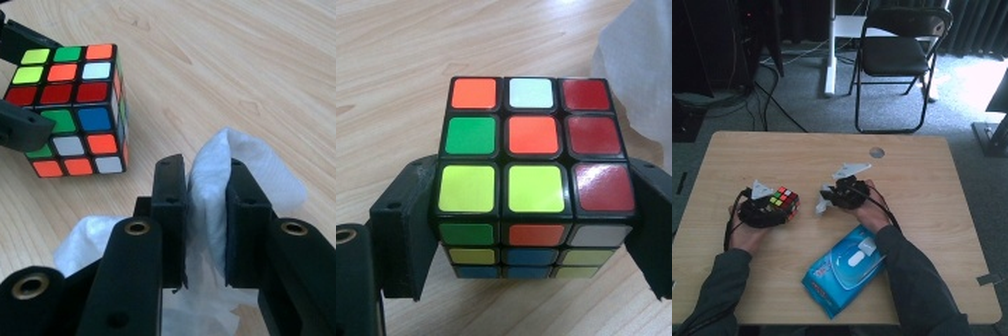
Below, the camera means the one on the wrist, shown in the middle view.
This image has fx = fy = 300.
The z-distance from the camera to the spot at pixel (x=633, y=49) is 15.3 cm.
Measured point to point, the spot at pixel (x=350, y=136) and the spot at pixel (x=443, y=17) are 13.8 cm apart.
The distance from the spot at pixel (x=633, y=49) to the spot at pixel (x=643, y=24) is 1.2 cm.
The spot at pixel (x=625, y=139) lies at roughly 19.3 cm from the camera.
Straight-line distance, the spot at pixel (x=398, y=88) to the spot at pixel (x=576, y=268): 16.4 cm.
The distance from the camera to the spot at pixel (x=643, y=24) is 14.6 cm.
